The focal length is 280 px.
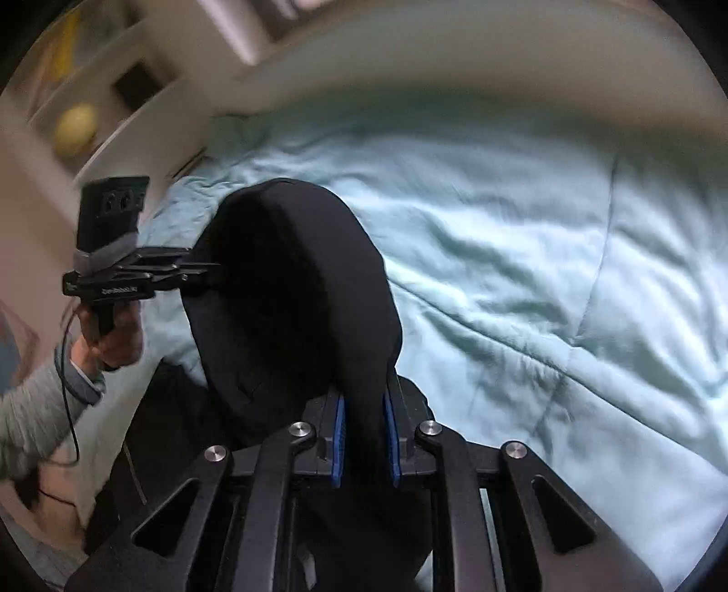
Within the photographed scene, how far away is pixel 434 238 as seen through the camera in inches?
9.79

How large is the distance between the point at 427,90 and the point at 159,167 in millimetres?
1050

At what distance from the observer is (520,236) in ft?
0.680

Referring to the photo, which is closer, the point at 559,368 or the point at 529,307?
the point at 559,368

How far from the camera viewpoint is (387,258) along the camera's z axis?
0.860 feet

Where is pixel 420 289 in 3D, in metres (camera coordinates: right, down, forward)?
(0.050, -0.013, 0.232)

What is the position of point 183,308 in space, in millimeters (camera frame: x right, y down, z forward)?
(-273, 5, 371)

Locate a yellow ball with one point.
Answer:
(75,130)

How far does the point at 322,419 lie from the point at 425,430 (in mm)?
33

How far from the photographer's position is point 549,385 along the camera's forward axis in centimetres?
15.3

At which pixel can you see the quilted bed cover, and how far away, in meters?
(523, 251), 0.201 meters

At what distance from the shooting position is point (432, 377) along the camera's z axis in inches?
7.64

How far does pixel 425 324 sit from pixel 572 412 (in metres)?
0.131

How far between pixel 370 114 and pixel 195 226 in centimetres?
41.4

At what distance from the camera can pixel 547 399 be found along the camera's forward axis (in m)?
0.150

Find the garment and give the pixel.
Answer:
[296, 296]

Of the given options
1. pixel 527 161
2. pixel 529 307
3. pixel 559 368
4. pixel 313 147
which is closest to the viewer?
pixel 559 368

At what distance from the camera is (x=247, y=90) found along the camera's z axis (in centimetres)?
58.5

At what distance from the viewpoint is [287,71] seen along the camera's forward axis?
1.545ft
